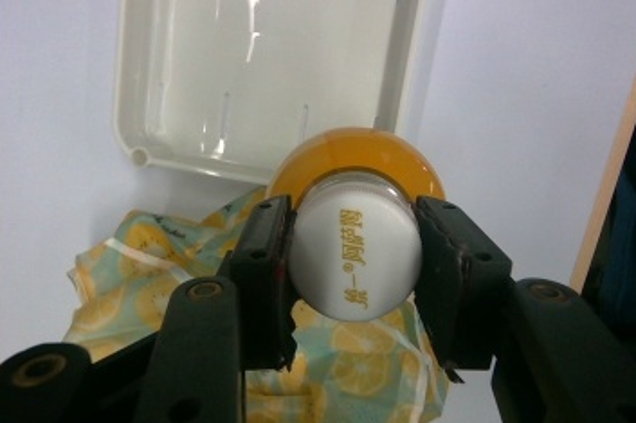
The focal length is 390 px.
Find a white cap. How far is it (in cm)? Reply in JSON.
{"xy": [355, 247], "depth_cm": 9.1}
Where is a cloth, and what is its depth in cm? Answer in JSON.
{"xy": [363, 382], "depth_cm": 29.8}
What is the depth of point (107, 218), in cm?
34.3
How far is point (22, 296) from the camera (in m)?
0.371
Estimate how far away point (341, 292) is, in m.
0.093
